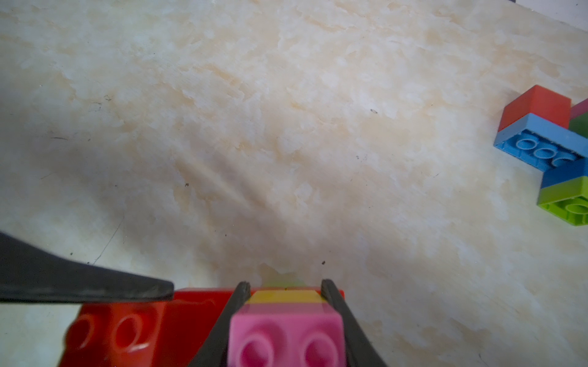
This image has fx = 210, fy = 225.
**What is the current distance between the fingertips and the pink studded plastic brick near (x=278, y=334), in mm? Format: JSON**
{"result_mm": 42}

